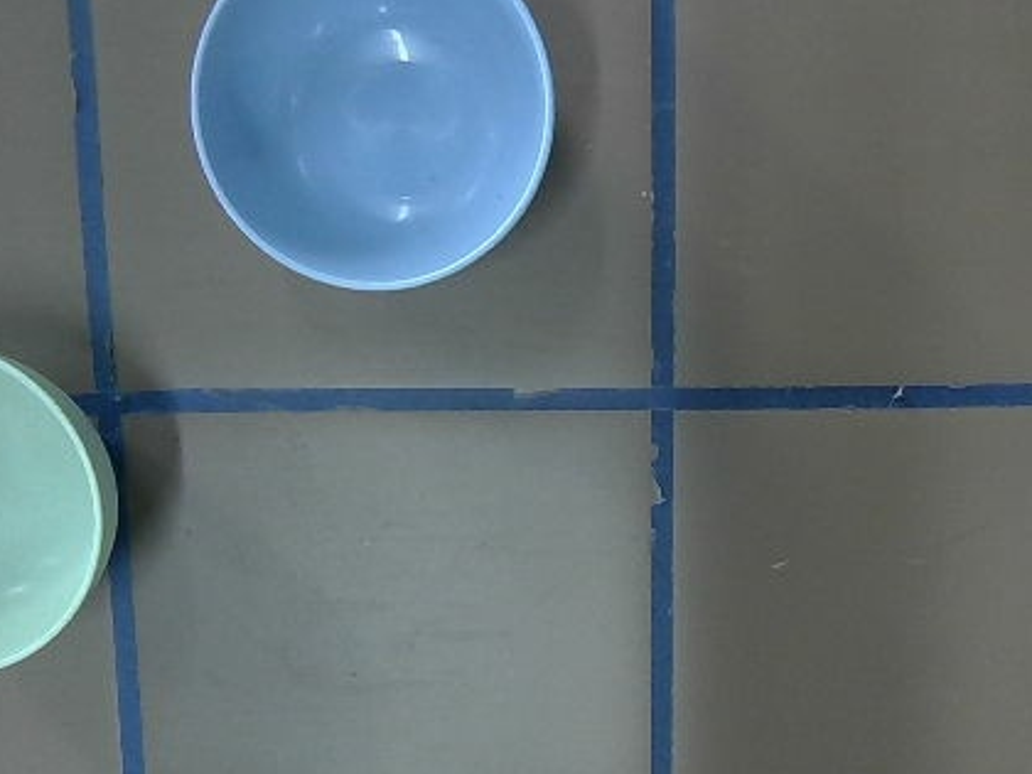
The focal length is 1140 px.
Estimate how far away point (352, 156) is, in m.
0.47
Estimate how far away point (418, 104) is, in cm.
46.4
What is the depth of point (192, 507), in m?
0.50
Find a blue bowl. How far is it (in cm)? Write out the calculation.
Location: (369, 72)
Edge pixels: (192, 101), (551, 101)
Size in pixels = 551 - 192 = 359 px
Physical size ≈ 13.3 cm
Distance from the camera = focal length * physical size / size in pixels = 1140 * 13.3 / 359 = 42.2 cm
